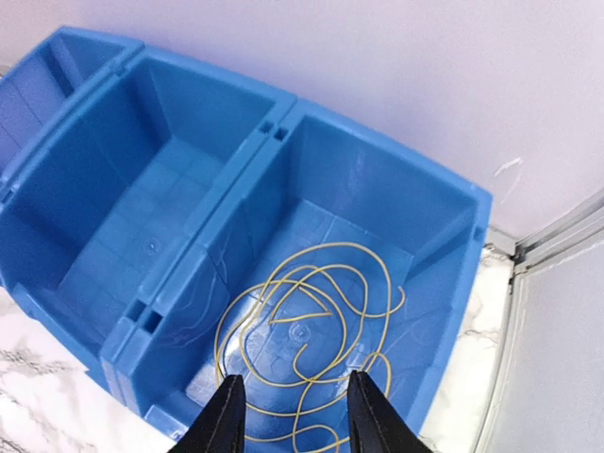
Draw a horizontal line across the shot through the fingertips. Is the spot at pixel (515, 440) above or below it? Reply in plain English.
In the shot, the spot at pixel (515, 440) is below the fingertips.
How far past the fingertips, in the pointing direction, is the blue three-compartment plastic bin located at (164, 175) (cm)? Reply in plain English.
Around 23.6 cm forward.
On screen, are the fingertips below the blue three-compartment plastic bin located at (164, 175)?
Yep.
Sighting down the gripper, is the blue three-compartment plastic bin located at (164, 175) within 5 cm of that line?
Nope.
